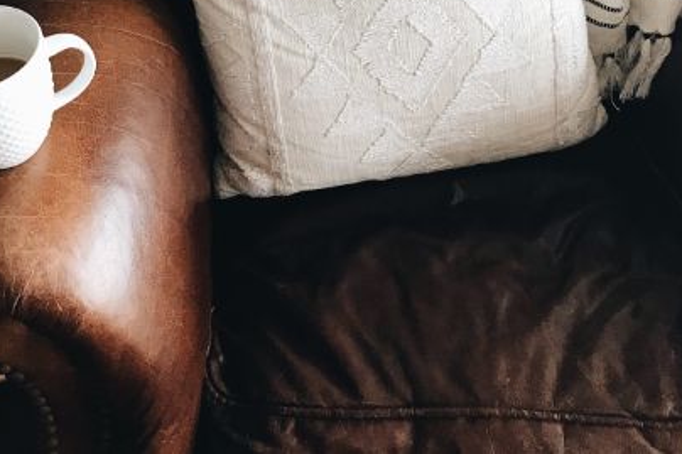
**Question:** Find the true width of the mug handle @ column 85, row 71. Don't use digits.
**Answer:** three centimetres

